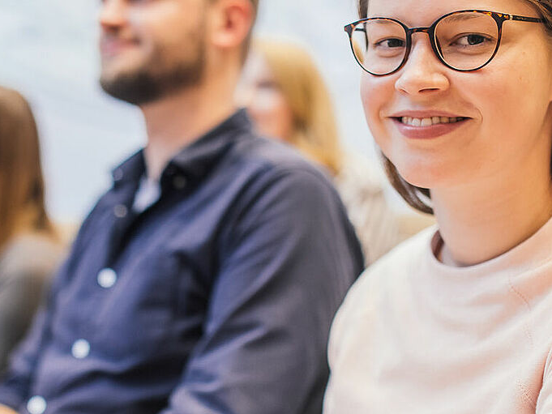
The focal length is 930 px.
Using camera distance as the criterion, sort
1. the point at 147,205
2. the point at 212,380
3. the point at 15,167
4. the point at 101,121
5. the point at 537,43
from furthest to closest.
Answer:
1. the point at 101,121
2. the point at 15,167
3. the point at 147,205
4. the point at 212,380
5. the point at 537,43

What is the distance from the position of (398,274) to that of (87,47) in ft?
9.89

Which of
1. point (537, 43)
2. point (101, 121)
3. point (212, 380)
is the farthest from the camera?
point (101, 121)

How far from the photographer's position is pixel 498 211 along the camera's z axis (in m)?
0.91

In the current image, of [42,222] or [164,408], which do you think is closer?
[164,408]

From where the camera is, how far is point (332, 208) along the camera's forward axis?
1.39 m

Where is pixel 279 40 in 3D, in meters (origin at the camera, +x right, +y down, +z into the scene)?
(0.01, -0.52, 2.92)

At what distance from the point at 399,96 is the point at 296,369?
0.49 m

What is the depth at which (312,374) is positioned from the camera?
129 cm

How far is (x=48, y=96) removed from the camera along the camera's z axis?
387cm

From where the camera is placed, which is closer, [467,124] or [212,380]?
[467,124]

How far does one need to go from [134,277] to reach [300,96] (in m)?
1.55

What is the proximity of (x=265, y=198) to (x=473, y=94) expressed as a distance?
0.55 meters

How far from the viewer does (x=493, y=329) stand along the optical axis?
0.88 meters

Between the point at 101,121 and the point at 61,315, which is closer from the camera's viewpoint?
the point at 61,315

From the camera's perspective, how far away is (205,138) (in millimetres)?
1518

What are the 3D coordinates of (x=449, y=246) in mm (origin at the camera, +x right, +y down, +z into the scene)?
(180, 42, 979)

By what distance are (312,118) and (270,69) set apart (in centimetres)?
20

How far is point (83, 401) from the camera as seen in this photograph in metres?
1.36

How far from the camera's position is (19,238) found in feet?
6.69

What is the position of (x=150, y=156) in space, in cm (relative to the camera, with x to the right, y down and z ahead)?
(-22, -9, 163)

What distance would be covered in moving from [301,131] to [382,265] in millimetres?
1783

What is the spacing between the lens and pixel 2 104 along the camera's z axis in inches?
84.5
